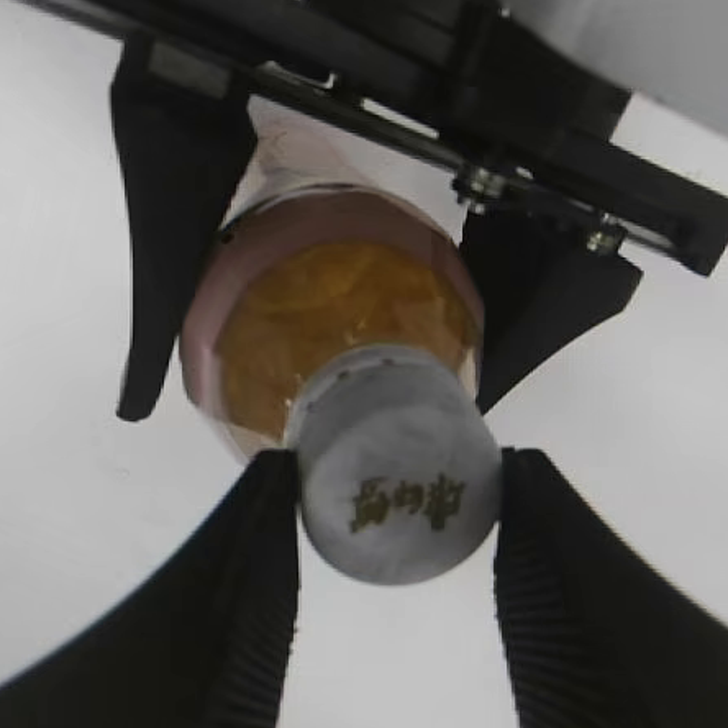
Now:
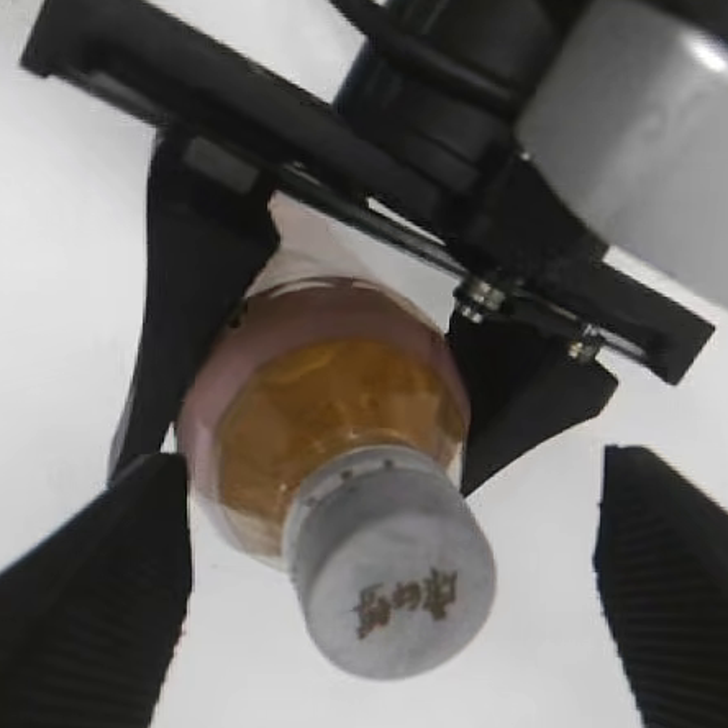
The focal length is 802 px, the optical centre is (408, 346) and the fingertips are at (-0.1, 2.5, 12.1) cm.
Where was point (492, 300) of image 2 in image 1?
[493, 187]
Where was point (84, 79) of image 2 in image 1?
out of view
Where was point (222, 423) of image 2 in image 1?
[221, 338]
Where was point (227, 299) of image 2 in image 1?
[214, 212]
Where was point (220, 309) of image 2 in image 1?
[209, 223]
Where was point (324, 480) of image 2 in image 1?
[321, 382]
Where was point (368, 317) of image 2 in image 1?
[363, 218]
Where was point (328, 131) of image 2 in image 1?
[286, 12]
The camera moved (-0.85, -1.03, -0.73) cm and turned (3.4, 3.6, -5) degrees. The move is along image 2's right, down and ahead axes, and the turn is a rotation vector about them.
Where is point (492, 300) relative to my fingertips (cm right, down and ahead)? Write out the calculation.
In image 1: (493, 187)
Lens distortion: small
With the camera's turn undone = (493, 187) rotated by (-3.4, -3.6, 5) degrees = (453, 242)
Shift in y = 242 - 300 = -58 px
Pixels from centre = 242 - 346 = -104 px
Depth = (focal length * move down - pixels from centre * move ahead) / shift = (802 * (-1.03) - (-104) * (-0.73)) / (-58) = (-826.06 - 75.92) / (-58) = -901.98 / (-58) = 15.6 cm
Right of the camera = (x - centre x) * depth / focal length = (492 - 408) * 15.6 / 802 = 1.6 cm
Down from the camera = (y - centre y) * depth / focal length = (300 - 346) * 15.6 / 802 = -0.9 cm
From the fingertips = (right, down, depth) - fingertips = (1.6, -0.9, 15.6) - (-0.1, 2.5, 12.1) = (1.7, -3.4, 3.5) cm
Would closing now pinch that exact spot? no
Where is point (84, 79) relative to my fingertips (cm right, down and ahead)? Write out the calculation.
In image 1: out of view, so can't triangulate
Depth by eye ≈ 14.4 cm
Right of the camera = (x - centre x) * depth / focal length = (84 - 408) * 14.4 / 802 = -5.8 cm
Down from the camera = (y - centre y) * depth / focal length = (79 - 346) * 14.4 / 802 = -4.8 cm
From the fingertips = (right, down, depth) - fingertips = (-5.8, -4.8, 14.4) - (-0.1, 2.5, 12.1) = (-5.7, -7.3, 2.3) cm
Would closing now pinch that exact spot? no
